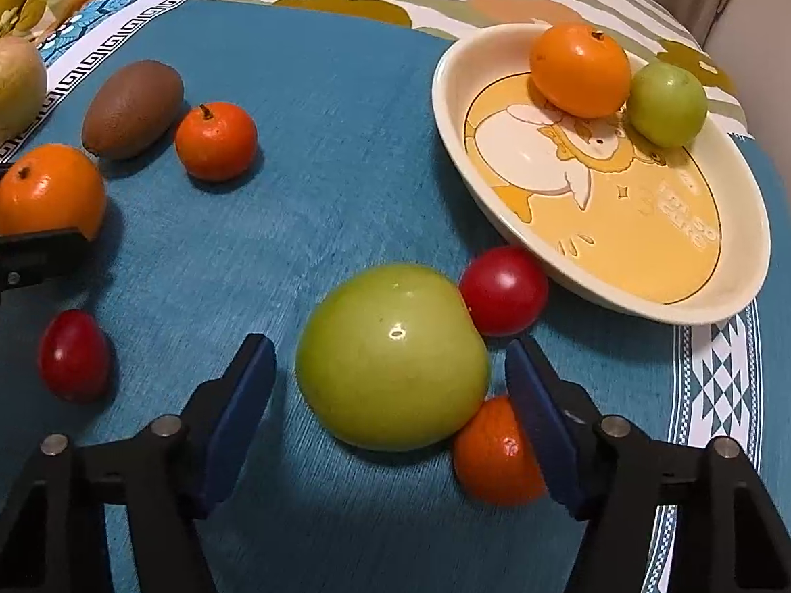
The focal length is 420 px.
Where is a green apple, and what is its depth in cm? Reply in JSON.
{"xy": [392, 355], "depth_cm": 10.1}
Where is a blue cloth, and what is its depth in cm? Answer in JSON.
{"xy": [336, 550], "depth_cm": 10.5}
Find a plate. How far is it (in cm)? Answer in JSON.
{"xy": [655, 234], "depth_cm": 17.8}
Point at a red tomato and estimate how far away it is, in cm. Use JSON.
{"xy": [73, 355], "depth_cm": 10.8}
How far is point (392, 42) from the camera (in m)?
0.260
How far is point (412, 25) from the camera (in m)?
0.603
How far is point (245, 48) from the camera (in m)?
0.246
